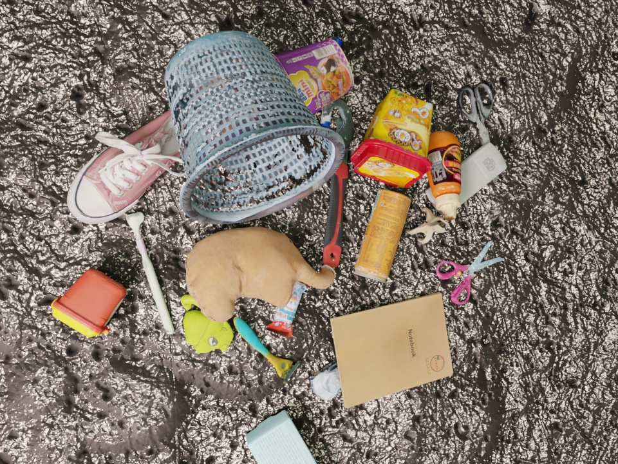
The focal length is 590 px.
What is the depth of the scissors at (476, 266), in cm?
103.9
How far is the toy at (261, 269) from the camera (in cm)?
89.6
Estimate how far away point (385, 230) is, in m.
0.938
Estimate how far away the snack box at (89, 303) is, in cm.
83.2
